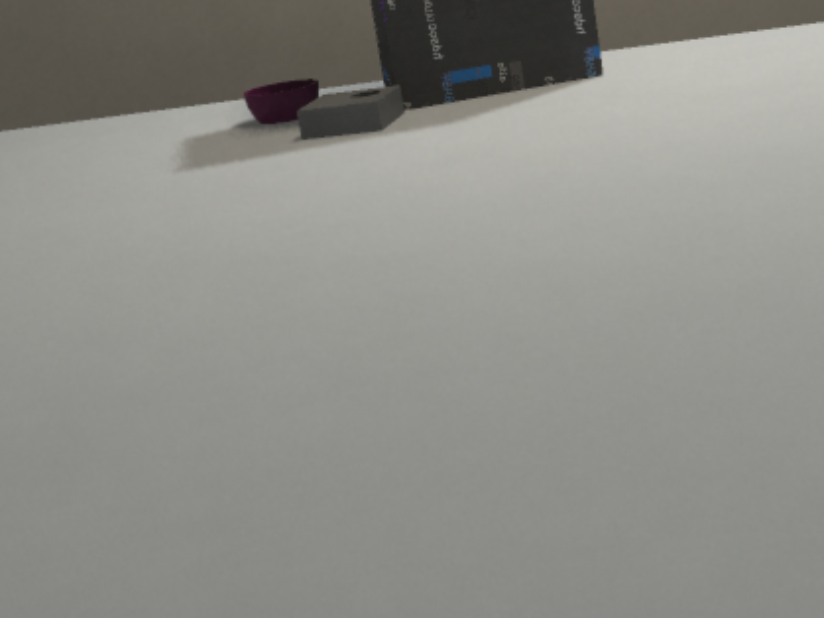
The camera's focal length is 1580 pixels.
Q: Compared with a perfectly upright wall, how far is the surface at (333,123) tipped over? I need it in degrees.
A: 0°
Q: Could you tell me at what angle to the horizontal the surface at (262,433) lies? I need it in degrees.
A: 0°
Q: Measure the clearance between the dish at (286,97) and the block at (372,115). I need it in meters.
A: 0.034 m
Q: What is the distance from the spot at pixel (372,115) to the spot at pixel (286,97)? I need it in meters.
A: 0.120 m
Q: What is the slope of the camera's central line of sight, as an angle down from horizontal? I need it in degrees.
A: 16°
